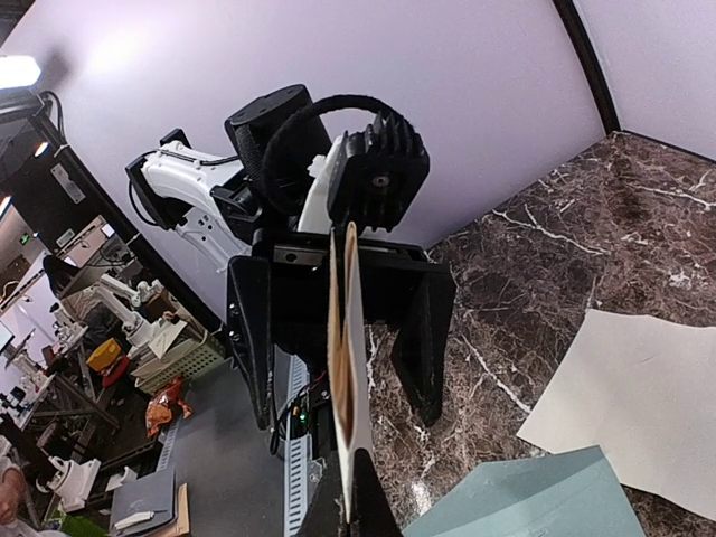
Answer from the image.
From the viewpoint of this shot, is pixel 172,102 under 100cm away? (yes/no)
Yes
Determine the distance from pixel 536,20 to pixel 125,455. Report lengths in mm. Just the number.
1320
